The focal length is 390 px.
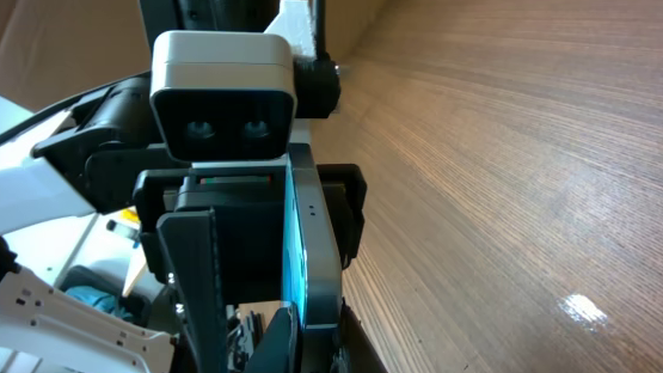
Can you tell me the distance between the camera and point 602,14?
39.9 cm

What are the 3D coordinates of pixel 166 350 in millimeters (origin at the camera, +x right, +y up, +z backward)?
(-196, -195, -451)

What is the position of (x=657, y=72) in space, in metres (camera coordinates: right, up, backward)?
(0.272, 0.095, -0.330)

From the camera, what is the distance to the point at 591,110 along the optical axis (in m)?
0.358

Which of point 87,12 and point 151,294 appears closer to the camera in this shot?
point 87,12

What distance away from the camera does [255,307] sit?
67.8 centimetres

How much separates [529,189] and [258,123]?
32.5 cm

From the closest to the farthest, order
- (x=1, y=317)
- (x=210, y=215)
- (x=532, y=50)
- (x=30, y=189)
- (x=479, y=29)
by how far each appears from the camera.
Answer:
(x=210, y=215)
(x=30, y=189)
(x=1, y=317)
(x=532, y=50)
(x=479, y=29)

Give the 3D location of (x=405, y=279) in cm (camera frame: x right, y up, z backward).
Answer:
(8.2, -10.3, -43.5)

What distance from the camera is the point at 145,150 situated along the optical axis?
21.3cm

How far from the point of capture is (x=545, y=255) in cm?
32.8

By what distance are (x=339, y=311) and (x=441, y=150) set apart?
1.425 feet

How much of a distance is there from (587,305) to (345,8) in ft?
2.438

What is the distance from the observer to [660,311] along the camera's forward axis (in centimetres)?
25.6

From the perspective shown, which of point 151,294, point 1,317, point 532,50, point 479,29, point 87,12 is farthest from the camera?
point 151,294

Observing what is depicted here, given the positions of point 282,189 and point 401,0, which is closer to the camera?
point 282,189

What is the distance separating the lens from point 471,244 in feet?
1.278

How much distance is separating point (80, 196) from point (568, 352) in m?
0.350

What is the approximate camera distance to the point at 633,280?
10.79 inches

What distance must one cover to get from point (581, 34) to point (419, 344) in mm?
358

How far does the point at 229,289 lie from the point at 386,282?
0.305m

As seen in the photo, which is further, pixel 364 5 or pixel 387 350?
pixel 364 5

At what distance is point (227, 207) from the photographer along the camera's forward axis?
148mm
